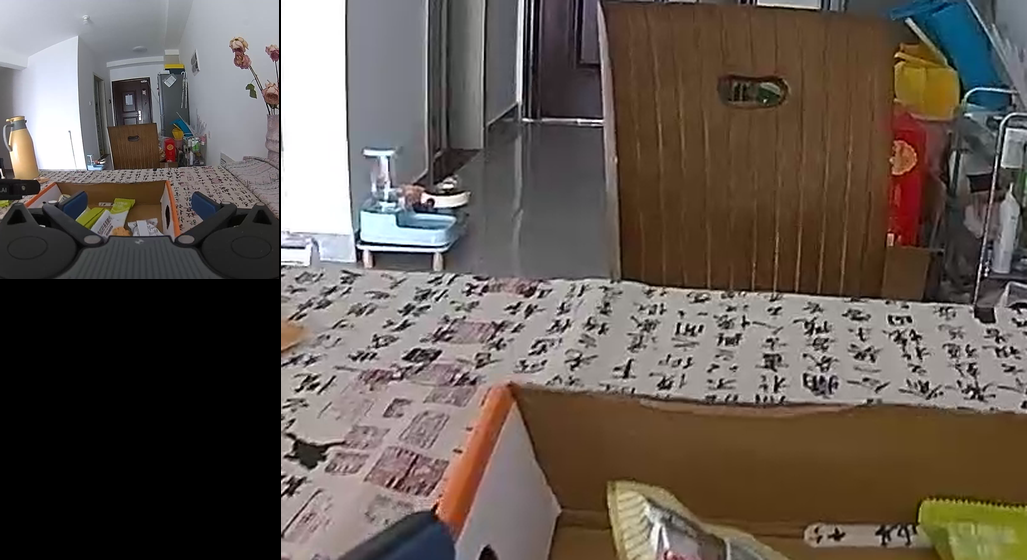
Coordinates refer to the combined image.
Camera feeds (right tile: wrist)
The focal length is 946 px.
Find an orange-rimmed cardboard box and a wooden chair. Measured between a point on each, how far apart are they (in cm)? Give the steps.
Orange-rimmed cardboard box: at (492, 443), depth ≈ 33.8 cm
Wooden chair: at (763, 146), depth ≈ 119.3 cm
Offset across the image ≈ 26.1 cm
Depth offset = 119.3 - 33.8 = 85.5 cm
Distance = sqrt(offset across the image^2 + depth offset^2) = sqrt(26.1^2 + 85.5^2) = 89.4 cm
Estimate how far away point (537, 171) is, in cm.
372.3
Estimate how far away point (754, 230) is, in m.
1.216
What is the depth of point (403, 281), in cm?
65.5
